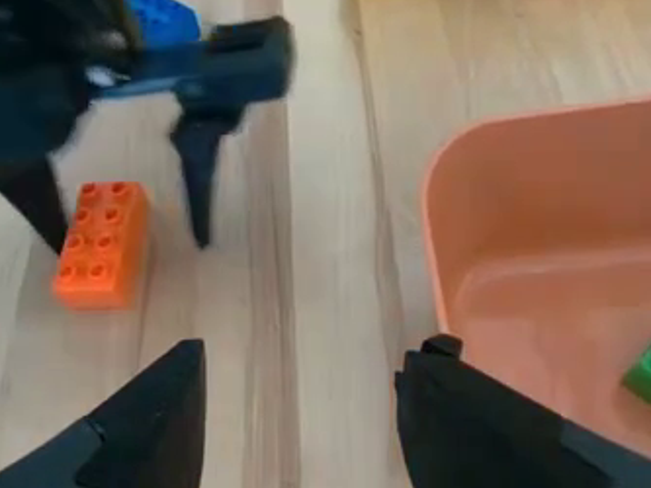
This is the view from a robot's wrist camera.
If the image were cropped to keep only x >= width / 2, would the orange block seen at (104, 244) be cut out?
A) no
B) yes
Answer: B
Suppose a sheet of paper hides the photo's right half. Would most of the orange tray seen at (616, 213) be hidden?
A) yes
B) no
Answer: A
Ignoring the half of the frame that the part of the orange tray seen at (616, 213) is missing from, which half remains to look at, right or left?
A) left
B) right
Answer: B
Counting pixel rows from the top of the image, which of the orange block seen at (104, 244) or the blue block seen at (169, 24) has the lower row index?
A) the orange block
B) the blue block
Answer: B
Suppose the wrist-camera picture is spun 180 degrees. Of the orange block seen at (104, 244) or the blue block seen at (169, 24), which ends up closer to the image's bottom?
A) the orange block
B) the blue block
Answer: B
